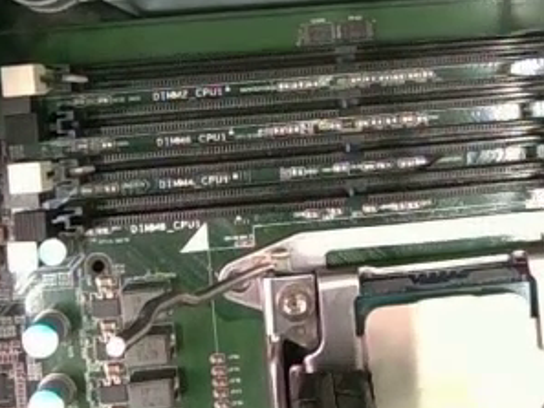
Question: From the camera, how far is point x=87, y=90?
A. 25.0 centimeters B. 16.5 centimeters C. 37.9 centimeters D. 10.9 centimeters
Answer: B

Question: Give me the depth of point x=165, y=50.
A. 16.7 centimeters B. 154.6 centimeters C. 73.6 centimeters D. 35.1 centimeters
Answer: A

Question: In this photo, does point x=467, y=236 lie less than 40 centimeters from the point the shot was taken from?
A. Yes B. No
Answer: A

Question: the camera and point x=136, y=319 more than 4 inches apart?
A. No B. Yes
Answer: B

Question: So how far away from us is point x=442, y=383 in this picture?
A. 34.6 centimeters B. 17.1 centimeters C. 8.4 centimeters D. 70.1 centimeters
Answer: B

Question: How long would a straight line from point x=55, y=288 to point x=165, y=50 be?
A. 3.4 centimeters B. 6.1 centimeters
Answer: B

